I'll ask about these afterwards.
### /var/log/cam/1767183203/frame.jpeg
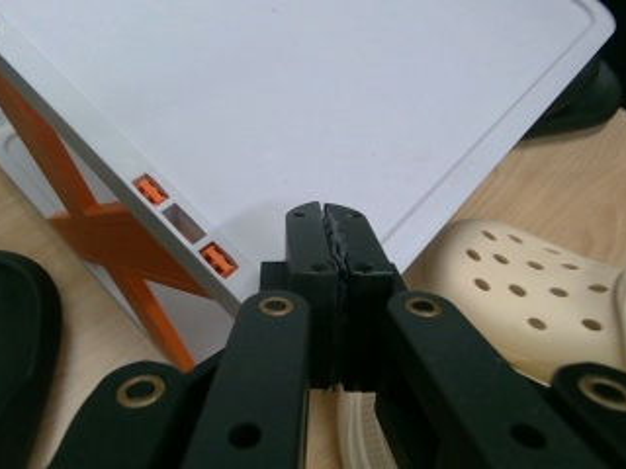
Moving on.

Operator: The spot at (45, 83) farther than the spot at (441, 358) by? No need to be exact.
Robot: 51mm.
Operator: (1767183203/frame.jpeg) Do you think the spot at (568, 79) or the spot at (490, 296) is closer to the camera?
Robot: The spot at (568, 79).
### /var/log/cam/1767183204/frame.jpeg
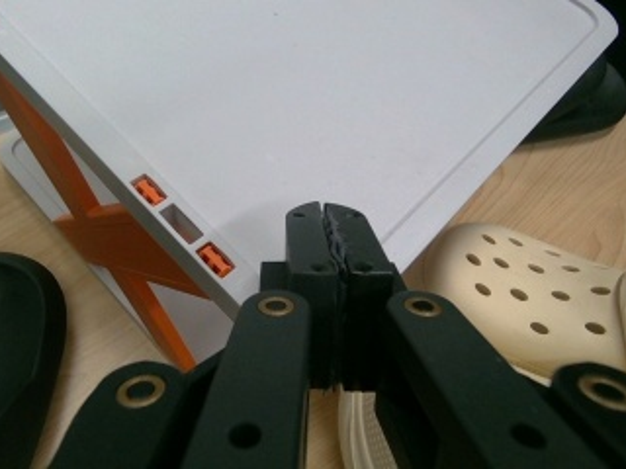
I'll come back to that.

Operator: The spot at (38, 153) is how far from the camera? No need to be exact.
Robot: 161mm.
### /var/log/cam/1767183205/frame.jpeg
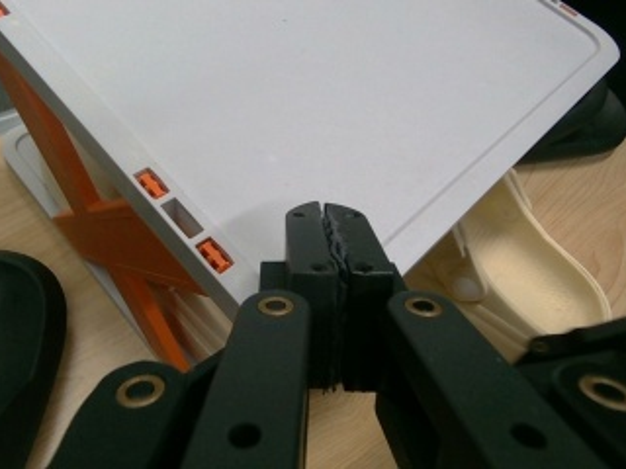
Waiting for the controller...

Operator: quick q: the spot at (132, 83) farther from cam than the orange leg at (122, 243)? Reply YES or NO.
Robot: NO.
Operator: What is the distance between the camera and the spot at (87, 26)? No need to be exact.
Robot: 134mm.
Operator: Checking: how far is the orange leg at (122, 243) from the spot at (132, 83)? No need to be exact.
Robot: 63mm.
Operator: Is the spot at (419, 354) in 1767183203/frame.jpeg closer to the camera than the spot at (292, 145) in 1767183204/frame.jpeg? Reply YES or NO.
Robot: YES.
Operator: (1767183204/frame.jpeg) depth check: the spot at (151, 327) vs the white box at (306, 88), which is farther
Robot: The spot at (151, 327).
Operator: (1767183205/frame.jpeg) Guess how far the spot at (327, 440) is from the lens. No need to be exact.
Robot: 251mm.
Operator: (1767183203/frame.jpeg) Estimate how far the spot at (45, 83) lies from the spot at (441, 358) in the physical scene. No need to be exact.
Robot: 123mm.
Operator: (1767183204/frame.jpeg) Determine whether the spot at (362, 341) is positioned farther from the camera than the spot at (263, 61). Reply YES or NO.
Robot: NO.
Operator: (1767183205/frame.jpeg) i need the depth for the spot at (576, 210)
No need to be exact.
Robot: 421mm.
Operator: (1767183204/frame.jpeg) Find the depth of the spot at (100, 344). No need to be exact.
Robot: 243mm.
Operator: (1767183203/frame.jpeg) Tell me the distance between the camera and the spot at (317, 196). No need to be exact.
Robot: 118mm.
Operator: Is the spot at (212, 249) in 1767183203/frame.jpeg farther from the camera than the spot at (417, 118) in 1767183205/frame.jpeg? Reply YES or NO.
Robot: NO.
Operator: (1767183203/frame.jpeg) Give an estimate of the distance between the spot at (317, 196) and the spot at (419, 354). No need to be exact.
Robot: 63mm.
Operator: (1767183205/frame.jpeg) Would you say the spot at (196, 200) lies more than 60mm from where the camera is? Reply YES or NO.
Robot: YES.
